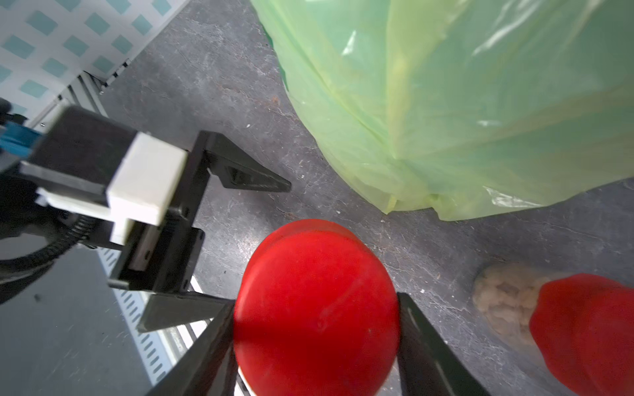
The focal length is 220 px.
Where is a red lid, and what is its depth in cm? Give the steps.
Pixel: (315, 319)
Endpoints: (235, 308), (397, 307)
Span in pixels = sqrt((397 - 235)^2 + (308 - 307)^2) = 162 px
True span: about 6.0 cm
Distance = focal length * true span / span in pixels = 220 * 6.0 / 162 = 8.1 cm
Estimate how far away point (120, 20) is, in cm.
46.8
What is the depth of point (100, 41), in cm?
46.8
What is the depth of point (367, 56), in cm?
6.8
